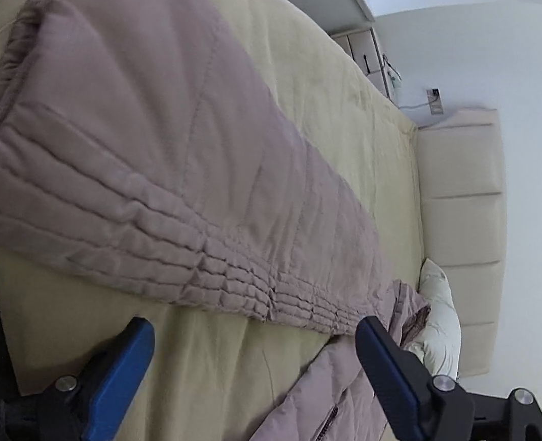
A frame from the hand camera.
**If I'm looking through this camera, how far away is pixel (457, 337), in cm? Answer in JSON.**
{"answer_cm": 114.4}

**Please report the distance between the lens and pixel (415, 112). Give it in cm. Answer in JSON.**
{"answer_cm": 172.6}

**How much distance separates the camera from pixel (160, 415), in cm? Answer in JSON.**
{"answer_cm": 11.4}

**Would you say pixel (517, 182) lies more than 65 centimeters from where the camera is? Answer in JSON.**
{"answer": true}

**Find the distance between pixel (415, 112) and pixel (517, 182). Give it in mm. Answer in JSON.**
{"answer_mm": 786}

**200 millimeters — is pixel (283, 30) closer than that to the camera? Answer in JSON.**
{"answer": false}

